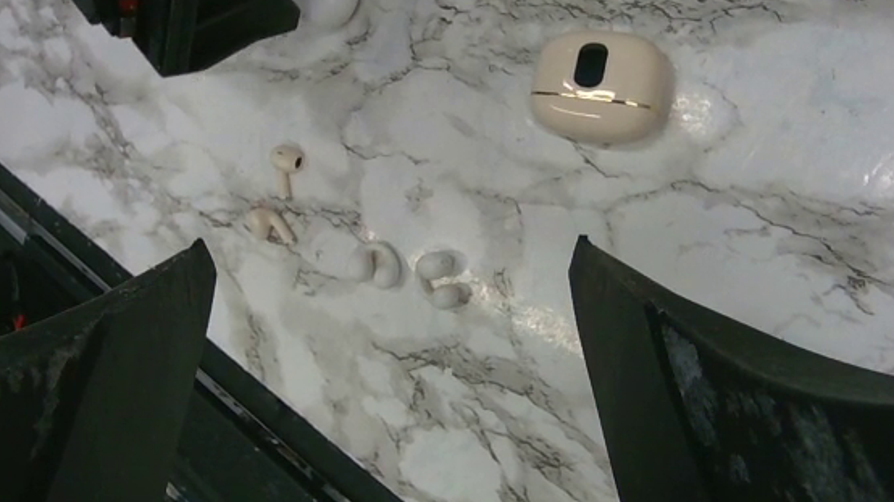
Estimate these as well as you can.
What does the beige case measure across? 5.4 cm
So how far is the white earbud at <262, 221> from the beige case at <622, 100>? 21.0 cm
